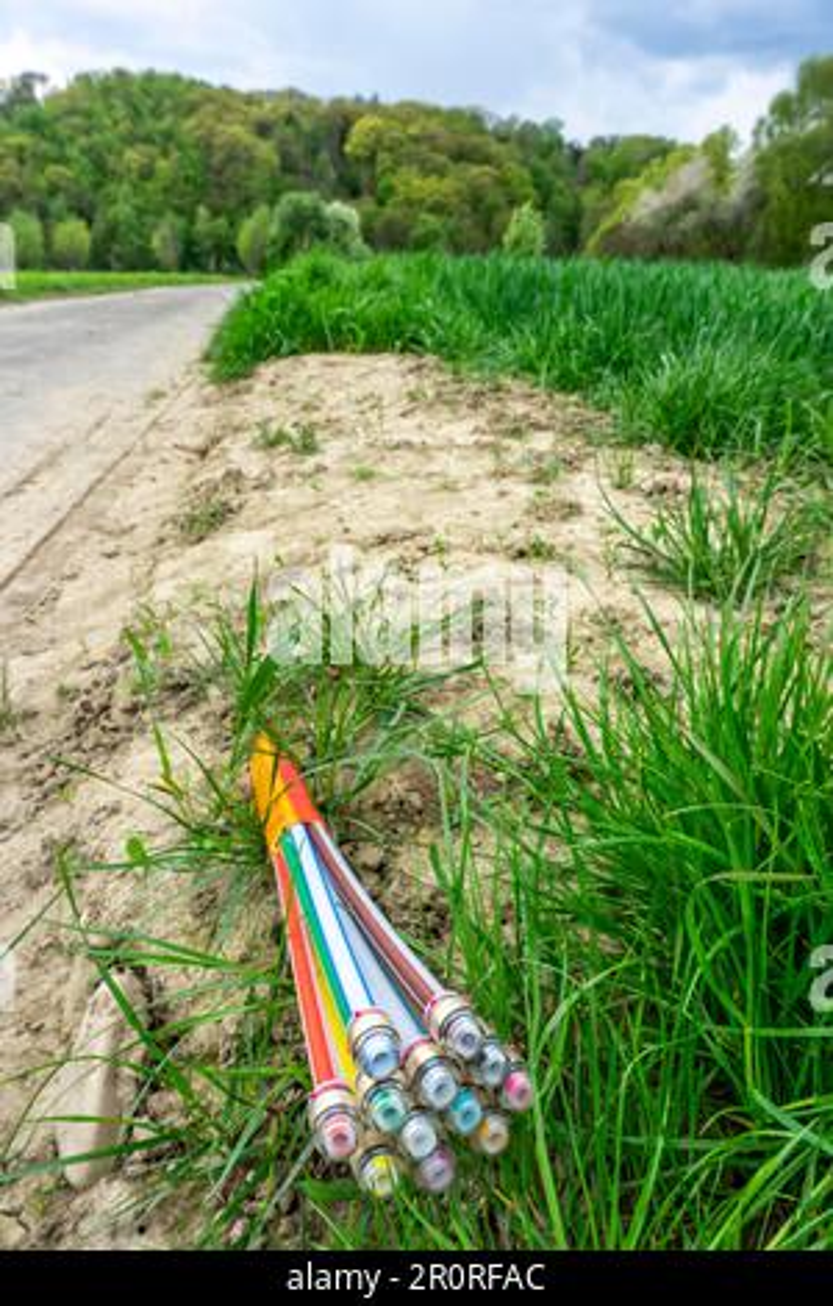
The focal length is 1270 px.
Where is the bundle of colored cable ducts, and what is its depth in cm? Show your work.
Position in the image: (376, 1015)
Edge pixels: (259, 737), (453, 1176)
Apparent size = √((453 − 259)² + (1176 − 737)²) = 480 px
Actual size ≈ 32.0 cm
Depth = focal length × actual size / apparent size = 1270 × 32.0 / 480 = 84.7 cm
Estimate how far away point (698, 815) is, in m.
0.89
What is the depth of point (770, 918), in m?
0.87
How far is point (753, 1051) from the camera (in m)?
0.86
